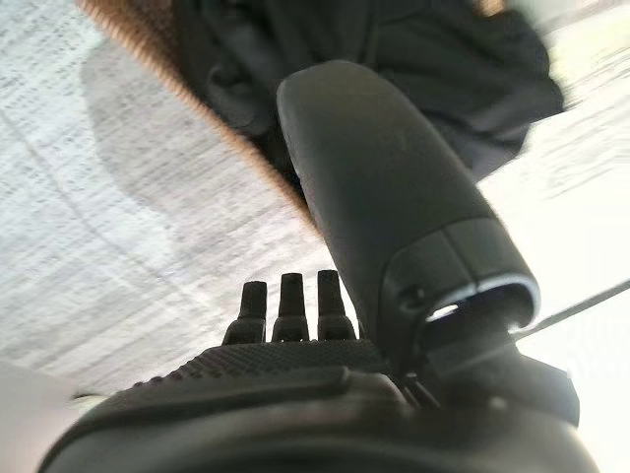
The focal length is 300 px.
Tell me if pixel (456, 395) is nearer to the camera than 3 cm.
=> no
